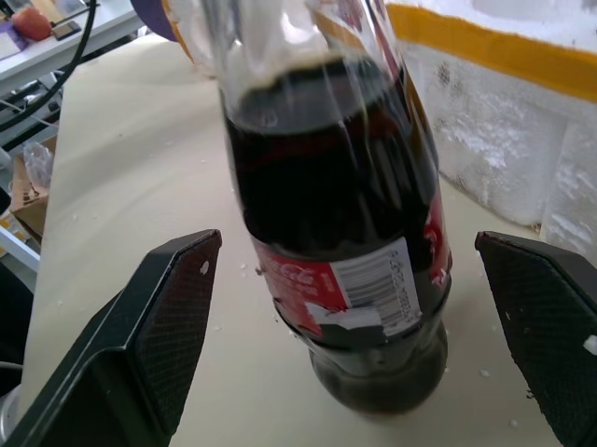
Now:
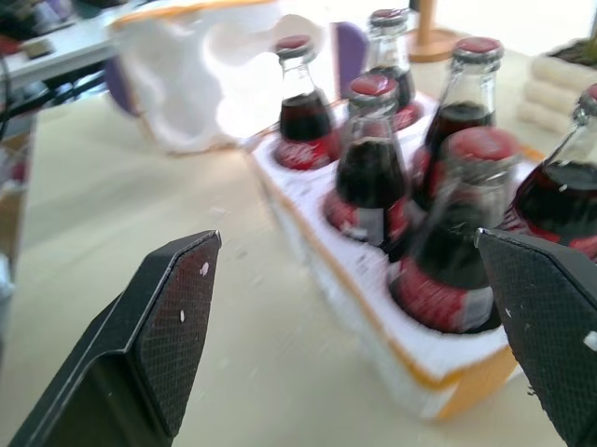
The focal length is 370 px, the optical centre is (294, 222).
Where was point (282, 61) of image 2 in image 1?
out of view
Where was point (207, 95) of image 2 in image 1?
out of view
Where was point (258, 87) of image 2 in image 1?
out of view
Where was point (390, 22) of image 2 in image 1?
out of view
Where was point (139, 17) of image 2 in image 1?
out of view
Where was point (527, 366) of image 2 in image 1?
on the gripper
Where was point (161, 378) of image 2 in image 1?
on the gripper
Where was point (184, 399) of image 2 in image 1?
on the gripper
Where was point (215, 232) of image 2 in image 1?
on the gripper
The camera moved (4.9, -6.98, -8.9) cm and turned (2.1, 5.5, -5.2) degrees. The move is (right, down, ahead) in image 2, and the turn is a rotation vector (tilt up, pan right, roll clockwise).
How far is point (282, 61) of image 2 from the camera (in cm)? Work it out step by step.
Same point in image 1: out of view, so can't triangulate
Depth by eye ~ 25.8 cm
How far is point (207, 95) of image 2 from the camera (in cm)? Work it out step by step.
Same point in image 1: out of view, so can't triangulate
Depth by eye ~ 44.6 cm
